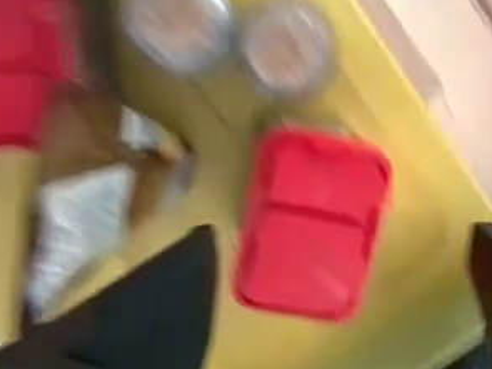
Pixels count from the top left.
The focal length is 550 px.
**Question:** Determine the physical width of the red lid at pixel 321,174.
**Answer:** 4.5 centimeters

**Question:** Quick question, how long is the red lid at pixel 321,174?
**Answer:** 6.3 centimeters

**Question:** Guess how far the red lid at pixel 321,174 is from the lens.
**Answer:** 18.1 centimeters

